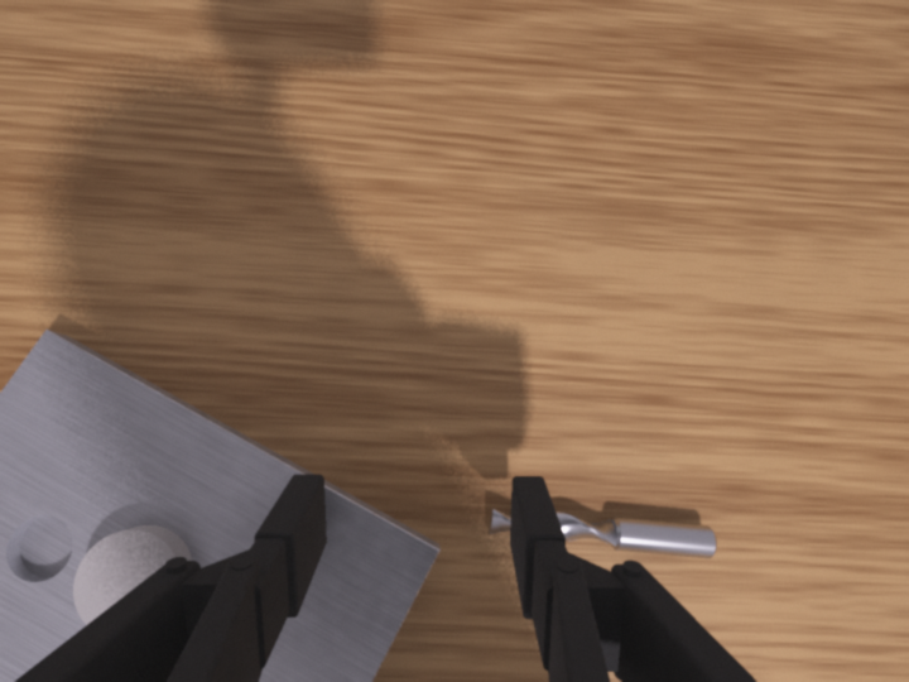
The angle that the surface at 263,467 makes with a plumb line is 90 degrees.
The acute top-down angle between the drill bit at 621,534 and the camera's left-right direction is 6 degrees.
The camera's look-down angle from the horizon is 79 degrees.
